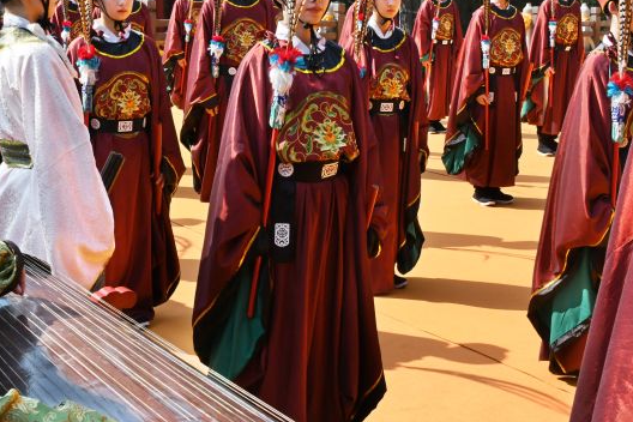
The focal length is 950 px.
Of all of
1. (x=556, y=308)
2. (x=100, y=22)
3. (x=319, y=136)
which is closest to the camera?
(x=319, y=136)

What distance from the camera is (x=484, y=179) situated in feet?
29.0

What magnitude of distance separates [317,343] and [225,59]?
16.5ft

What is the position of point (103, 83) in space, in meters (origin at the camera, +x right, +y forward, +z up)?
(-1.12, 4.94, 0.68)

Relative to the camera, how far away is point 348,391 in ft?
12.6

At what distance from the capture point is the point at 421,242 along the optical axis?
20.6 feet

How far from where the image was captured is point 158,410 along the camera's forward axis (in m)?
1.49

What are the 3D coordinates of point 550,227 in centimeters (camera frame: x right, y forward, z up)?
(105, 442, -7)

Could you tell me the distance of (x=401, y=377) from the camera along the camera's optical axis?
4.68m

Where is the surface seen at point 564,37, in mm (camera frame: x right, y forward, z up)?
(2655, 10530, 1873)

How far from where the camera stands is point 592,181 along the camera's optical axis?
4217 mm

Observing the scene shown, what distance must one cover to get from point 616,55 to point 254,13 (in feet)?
15.3

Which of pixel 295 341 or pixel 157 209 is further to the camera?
pixel 157 209

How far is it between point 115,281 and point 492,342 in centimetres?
207

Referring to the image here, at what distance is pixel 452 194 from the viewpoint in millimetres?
9291

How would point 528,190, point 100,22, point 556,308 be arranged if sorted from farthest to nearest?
1. point 528,190
2. point 100,22
3. point 556,308

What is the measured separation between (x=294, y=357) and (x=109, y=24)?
7.76ft

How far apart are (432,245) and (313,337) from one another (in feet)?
12.2

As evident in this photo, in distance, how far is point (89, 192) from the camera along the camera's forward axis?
3.35 metres

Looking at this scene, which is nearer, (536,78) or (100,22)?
(100,22)

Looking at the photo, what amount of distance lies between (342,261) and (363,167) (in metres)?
0.39

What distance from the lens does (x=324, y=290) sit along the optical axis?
12.5 ft

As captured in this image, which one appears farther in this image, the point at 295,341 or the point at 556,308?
the point at 556,308
